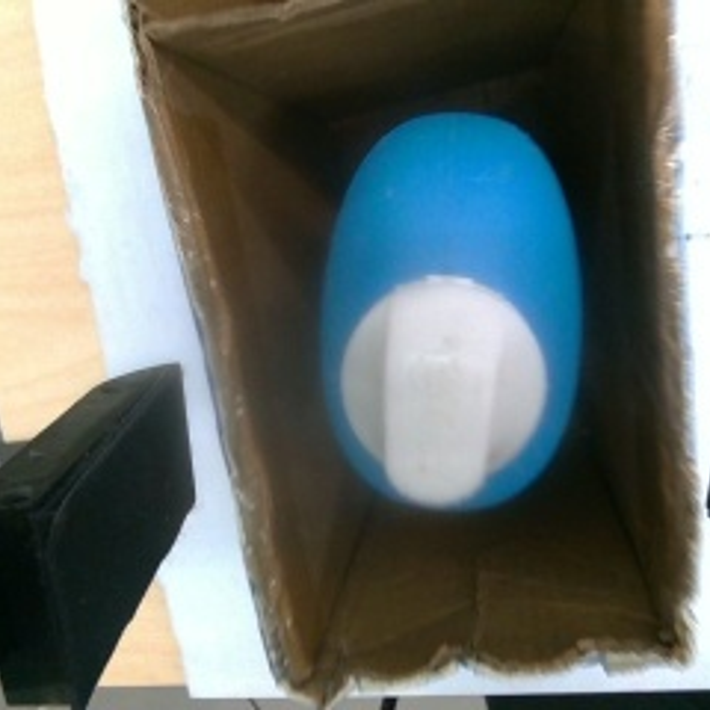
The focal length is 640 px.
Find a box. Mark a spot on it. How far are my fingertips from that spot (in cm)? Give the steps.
Where the fingertips would meet: pixel (440, 398), depth ~ 11.4 cm
Box: pixel (255, 134), depth ~ 17.3 cm
Ahead = object depth - fingertip depth = 17.3 - 11.4 = 5.9 cm
Right of the fingertips ~ -4.4 cm
Down from the fingertips ~ -6.7 cm
Distance = sqrt(ahead**2 + right**2 + down**2) = sqrt(5.9**2 + (-4.4)**2 + (-6.7)**2) = 10.0 cm
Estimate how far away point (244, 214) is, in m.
0.157
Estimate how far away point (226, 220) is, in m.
0.147
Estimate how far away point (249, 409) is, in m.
0.142
